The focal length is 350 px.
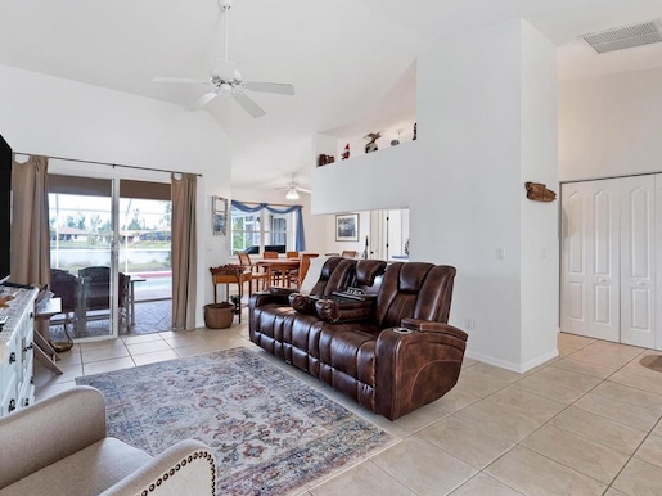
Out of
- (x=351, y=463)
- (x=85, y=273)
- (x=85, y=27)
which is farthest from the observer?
(x=85, y=273)

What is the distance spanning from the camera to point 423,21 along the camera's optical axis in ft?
12.3

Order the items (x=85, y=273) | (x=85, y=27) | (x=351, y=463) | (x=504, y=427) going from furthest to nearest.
(x=85, y=273) → (x=85, y=27) → (x=504, y=427) → (x=351, y=463)

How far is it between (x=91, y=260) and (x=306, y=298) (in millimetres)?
2901

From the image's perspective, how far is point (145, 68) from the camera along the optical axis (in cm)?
378

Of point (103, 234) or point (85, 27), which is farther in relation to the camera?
point (103, 234)

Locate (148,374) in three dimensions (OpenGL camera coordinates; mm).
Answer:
(-1687, -1160, -3165)

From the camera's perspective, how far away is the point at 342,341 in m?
2.74

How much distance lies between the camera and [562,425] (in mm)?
2559

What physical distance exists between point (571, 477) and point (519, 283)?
183 centimetres

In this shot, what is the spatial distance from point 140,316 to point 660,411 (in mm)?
6149

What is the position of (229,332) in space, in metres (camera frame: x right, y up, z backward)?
(-1.40, -1.14, -4.75)

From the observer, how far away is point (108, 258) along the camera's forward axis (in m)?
4.34

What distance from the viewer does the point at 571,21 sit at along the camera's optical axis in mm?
3484

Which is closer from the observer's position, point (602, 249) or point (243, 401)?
point (243, 401)

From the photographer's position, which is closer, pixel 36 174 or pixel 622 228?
pixel 36 174

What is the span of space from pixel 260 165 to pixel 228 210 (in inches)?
90.2

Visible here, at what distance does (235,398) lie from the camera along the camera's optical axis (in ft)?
9.02

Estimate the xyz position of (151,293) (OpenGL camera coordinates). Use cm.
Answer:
(-406, -102, -768)

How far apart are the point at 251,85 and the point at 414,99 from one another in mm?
3074

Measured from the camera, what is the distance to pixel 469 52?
151 inches

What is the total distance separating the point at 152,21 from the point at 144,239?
3052 mm

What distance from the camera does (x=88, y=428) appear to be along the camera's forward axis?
1.28 metres
